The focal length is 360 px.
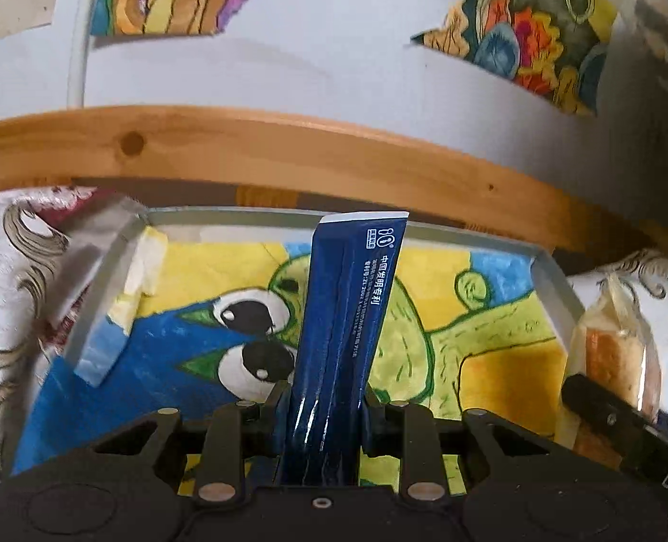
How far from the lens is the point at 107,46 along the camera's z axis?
0.733 feet

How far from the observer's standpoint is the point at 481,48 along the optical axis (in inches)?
10.71

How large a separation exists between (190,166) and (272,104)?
98 millimetres

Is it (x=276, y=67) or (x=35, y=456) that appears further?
(x=276, y=67)

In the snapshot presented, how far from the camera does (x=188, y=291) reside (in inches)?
9.10

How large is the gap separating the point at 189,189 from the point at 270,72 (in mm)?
125

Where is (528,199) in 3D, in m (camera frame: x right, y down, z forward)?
(0.175, -0.068, 0.283)

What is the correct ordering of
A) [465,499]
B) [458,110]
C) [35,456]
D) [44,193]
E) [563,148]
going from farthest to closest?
[563,148] > [458,110] > [44,193] > [35,456] > [465,499]

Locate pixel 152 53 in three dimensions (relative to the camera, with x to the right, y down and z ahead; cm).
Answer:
(-15.4, -19.5, 24.0)

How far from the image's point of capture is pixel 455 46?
10.65 inches

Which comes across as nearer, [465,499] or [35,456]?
[465,499]

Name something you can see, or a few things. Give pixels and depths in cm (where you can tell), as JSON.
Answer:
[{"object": "shallow grey tray", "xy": [552, 281], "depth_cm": 27.3}, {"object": "dark blue sachet", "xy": [342, 319]}]

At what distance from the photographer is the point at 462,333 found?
9.48 inches

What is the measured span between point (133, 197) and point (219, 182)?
7.0 centimetres

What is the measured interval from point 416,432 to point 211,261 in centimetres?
20.6

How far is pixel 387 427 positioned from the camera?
0.102 meters

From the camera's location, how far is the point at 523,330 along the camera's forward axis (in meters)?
0.252

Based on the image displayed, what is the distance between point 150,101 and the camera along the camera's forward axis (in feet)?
0.860
